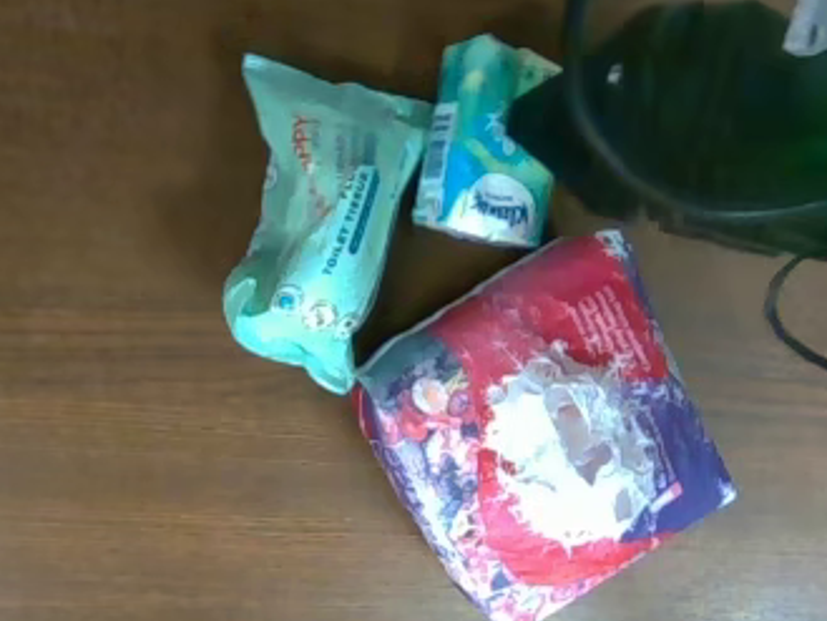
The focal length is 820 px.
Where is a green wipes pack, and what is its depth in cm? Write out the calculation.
Pixel: (343, 129)
Opposite edges: (263, 356), (338, 87)
Size in the image = √((338 − 263)² + (356 − 87)²) = 279 px
Physical size ≈ 11.1 cm
Distance = focal length × physical size ÷ size in the image = 820 × 11.1 ÷ 279 = 32.6 cm
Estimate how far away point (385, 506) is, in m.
0.384
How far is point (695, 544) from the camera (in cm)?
40.8
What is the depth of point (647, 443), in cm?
33.2
